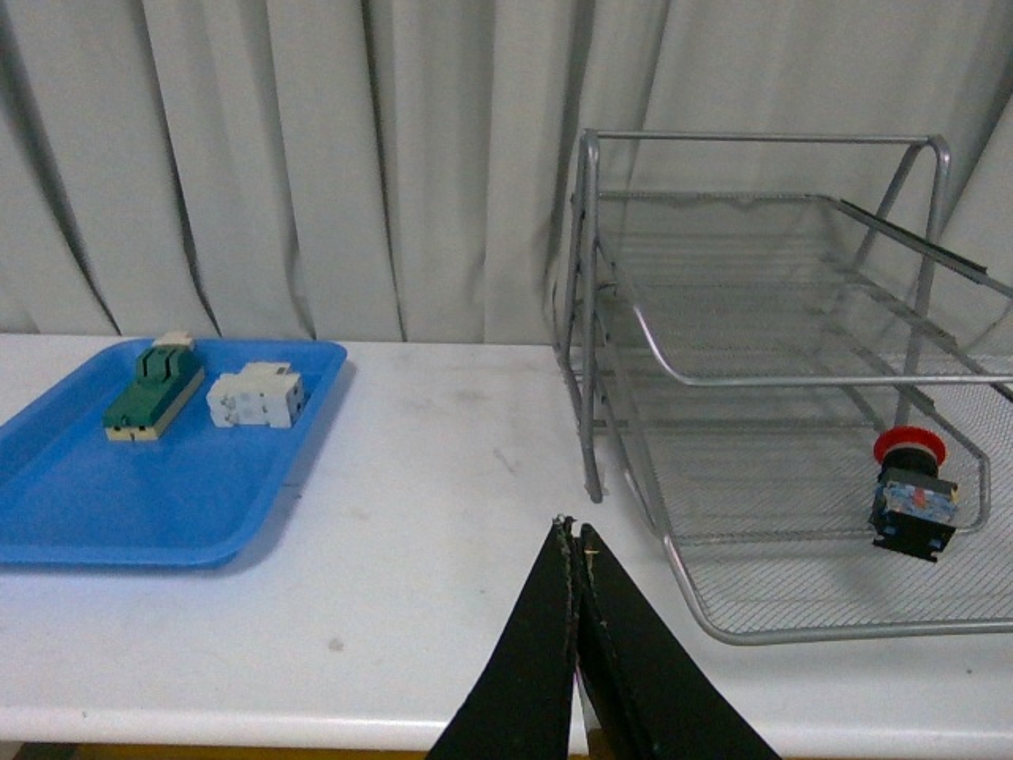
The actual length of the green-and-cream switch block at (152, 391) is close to twelve centimetres.
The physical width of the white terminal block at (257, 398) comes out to eight centimetres.
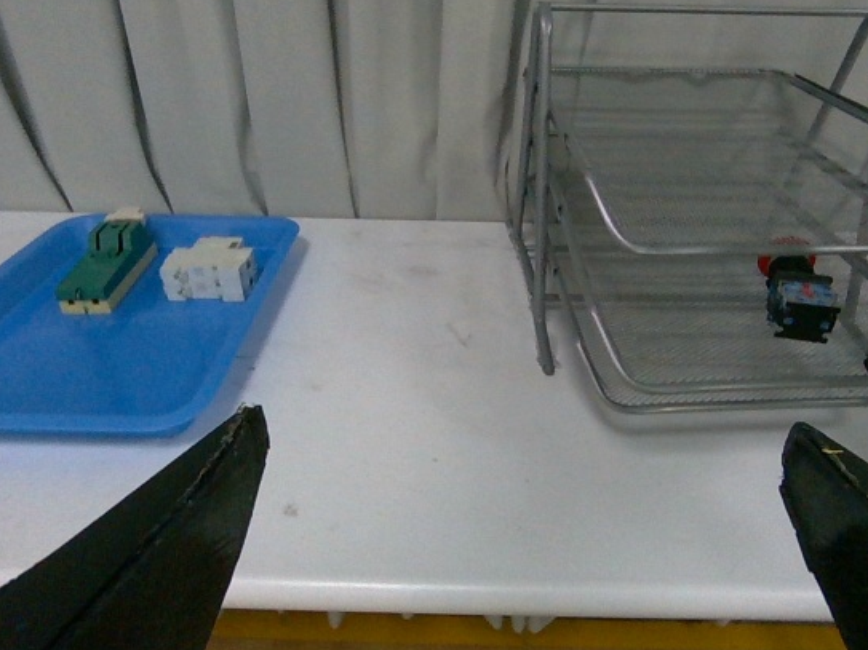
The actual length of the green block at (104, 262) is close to twelve centimetres.
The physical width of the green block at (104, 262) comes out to six centimetres.
